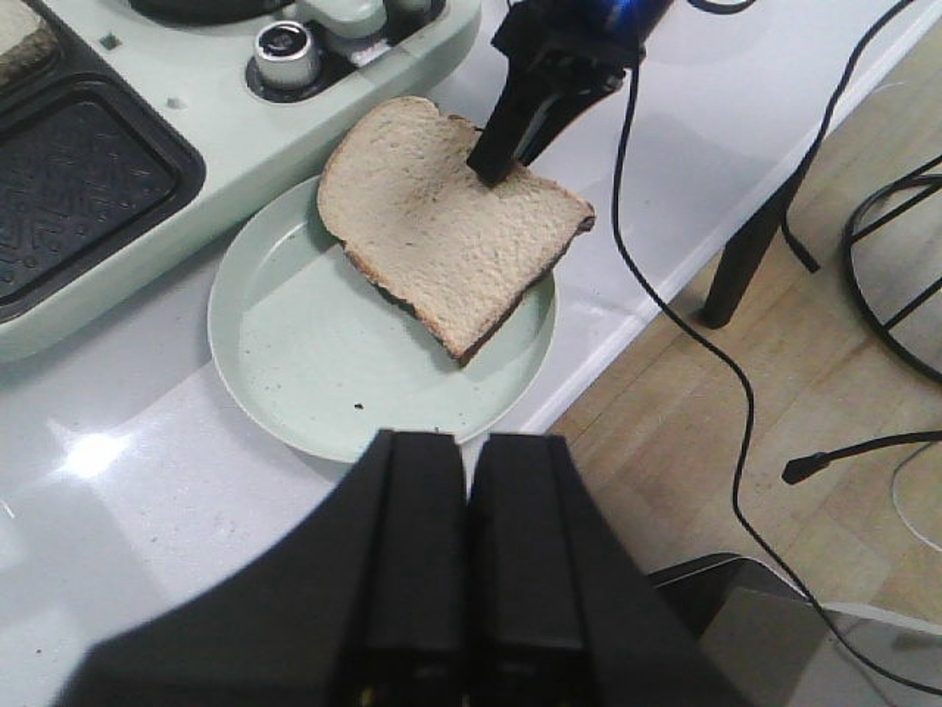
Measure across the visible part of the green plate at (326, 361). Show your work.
Actual size ≈ 17.4 cm
Edges: (217, 277), (516, 400)
Size in the image = sqrt((516 - 217)^2 + (400 - 277)^2) = 323 px
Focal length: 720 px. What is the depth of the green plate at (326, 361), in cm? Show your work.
Depth = focal length * actual size / size in the image = 720 * 17.4 / 323 = 38.8 cm
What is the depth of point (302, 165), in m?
0.407
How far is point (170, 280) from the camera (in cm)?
41.2
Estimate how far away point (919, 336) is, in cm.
126.0
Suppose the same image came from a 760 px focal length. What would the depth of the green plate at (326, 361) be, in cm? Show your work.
Depth = focal length * actual size / size in the image = 760 * 17.4 / 323 = 40.9 cm
